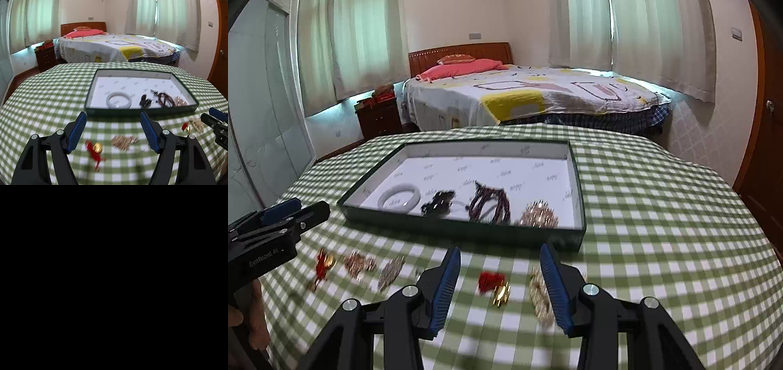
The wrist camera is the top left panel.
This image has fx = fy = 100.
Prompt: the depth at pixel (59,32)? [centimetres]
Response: 164.0

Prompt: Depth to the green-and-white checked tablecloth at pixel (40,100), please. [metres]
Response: 0.253

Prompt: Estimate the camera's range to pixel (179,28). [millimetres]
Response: 1054

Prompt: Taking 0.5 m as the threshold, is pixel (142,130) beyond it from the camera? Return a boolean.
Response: false

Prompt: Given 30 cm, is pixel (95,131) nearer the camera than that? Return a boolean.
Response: true

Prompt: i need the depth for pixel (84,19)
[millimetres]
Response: 1965

